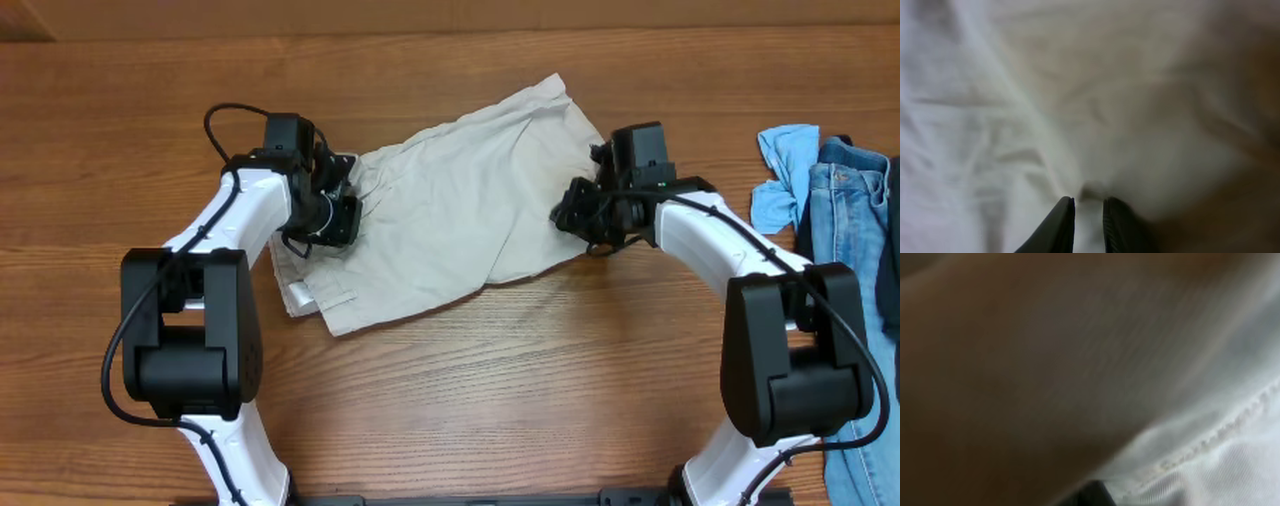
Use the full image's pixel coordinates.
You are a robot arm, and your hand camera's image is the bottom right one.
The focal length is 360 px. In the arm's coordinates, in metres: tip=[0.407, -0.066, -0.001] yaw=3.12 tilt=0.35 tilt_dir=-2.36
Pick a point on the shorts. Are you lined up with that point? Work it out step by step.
Shorts: pixel (1090, 353)
Where the gripper would land: (1063, 460)
Gap right in the picture ~ 0.008 m
Gap up in the picture ~ 0.034 m
Picture right, in the arm's axes = (cos(yaw), sin(yaw)) = (cos(3.12), sin(3.12)) = (-1.000, 0.022)
Picture up, in the arm's axes = (-sin(yaw), cos(yaw)) = (-0.022, -1.000)
Move = gap right * picture right + gap up * picture up = 0.008 * (-1.000, 0.022) + 0.034 * (-0.022, -1.000) = (-0.009, -0.034) m
New position = tip + move = (0.407, -0.066) + (-0.009, -0.034) = (0.398, -0.100) m
Length of the move = sqrt((-0.009)**2 + (-0.034)**2) = 0.035 m
Lined up (within 0.02 m)? 0.035 >= 0.02, so no
